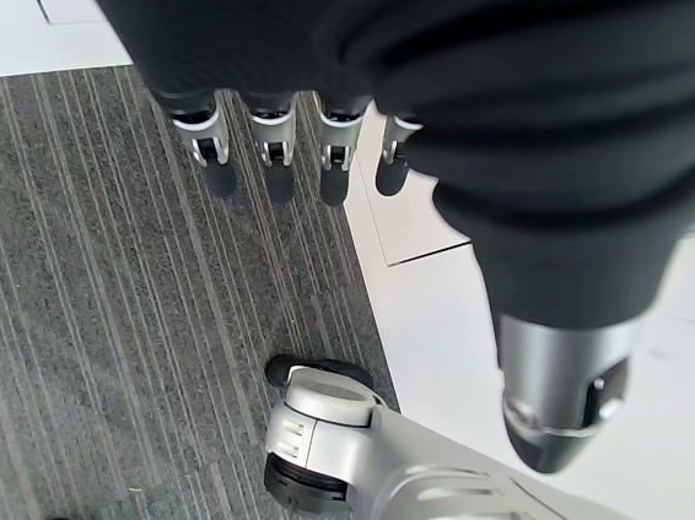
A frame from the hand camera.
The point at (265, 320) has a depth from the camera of 64.0 cm.
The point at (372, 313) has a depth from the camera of 70.6 cm.
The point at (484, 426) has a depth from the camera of 47.8 cm.
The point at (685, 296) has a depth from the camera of 25.1 cm.
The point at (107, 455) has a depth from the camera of 53.3 cm.
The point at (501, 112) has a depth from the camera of 5.1 cm.
